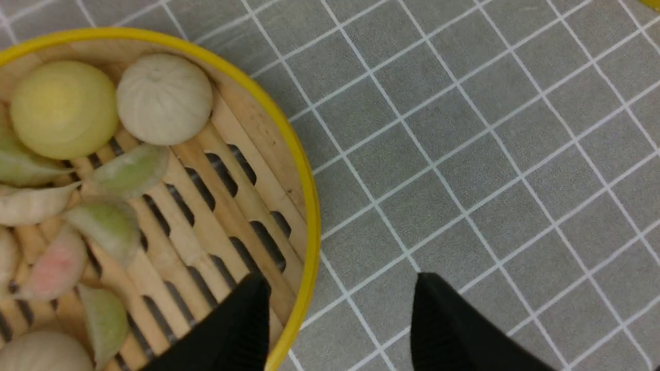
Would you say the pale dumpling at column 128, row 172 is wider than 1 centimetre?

yep

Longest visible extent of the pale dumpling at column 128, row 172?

around 4.3 centimetres

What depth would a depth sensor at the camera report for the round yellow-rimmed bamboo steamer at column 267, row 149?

around 26.8 centimetres

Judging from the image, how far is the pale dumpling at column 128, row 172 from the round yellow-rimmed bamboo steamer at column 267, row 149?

around 7.7 centimetres

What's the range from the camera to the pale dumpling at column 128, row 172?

around 25.9 centimetres

